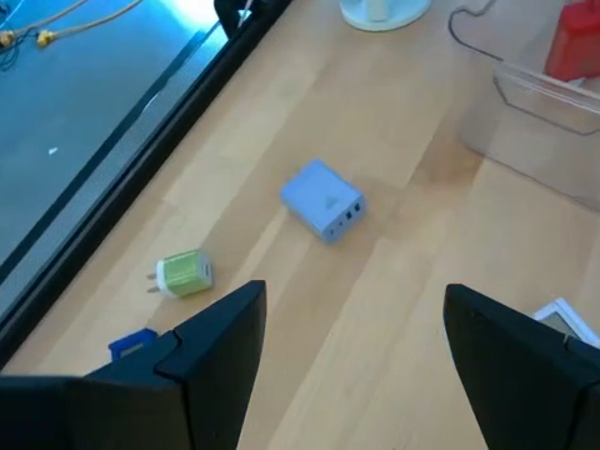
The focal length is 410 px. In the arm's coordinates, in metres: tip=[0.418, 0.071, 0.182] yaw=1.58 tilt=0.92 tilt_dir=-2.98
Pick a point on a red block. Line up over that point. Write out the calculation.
Red block: at (594, 23)
Where the gripper would land: (388, 404)
Gap right in the image ≈ 0.181 m
Gap up in the image ≈ 0.249 m
Image right, in the arm's axes = (cos(yaw), sin(yaw)) = (cos(1.58), sin(1.58)) = (-0.009, 1.000)
Image up, in the arm's axes = (-sin(yaw), cos(yaw)) = (-1.000, -0.009)
Move = gap right × image right + gap up × image up = 0.181 × (-0.009, 1.000) + 0.249 × (-1.000, -0.009) = (-0.251, 0.179) m
Target = tip + move = (0.418, 0.071) + (-0.251, 0.179) = (0.167, 0.250) m
Distance to move = √((-0.251)² + 0.179²) = 0.308 m
Lined up before the move (within 0.02 m)? 0.308 ≥ 0.02, so no
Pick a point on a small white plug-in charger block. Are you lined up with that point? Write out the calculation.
Small white plug-in charger block: at (319, 195)
Where the gripper would land: (388, 404)
Gap right in the image ≈ -0.040 m
Gap up in the image ≈ 0.150 m
Image right, in the arm's axes = (cos(yaw), sin(yaw)) = (cos(1.58), sin(1.58)) = (-0.009, 1.000)
Image up, in the arm's axes = (-sin(yaw), cos(yaw)) = (-1.000, -0.009)
Move = gap right × image right + gap up × image up = -0.040 × (-0.009, 1.000) + 0.150 × (-1.000, -0.009) = (-0.150, -0.041) m
Target = tip + move = (0.418, 0.071) + (-0.150, -0.041) = (0.268, 0.030) m
Distance to move = √((-0.150)² + (-0.041)²) = 0.156 m
Lined up (within 0.02 m)? 0.156 ≥ 0.02, so no
